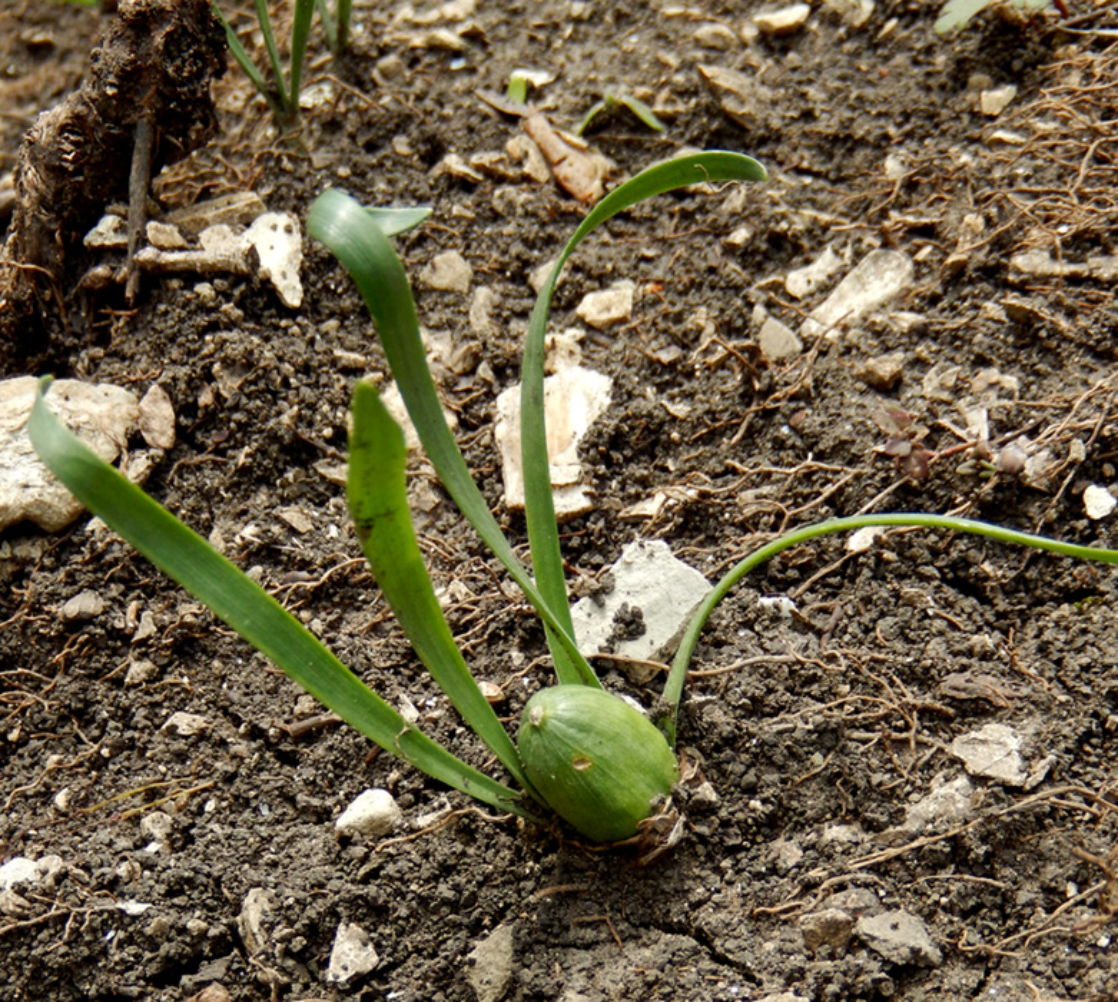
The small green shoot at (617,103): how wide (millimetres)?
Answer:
3 millimeters.
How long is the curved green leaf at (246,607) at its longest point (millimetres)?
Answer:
71 millimeters.
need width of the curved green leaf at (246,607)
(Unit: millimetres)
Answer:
5 millimeters.
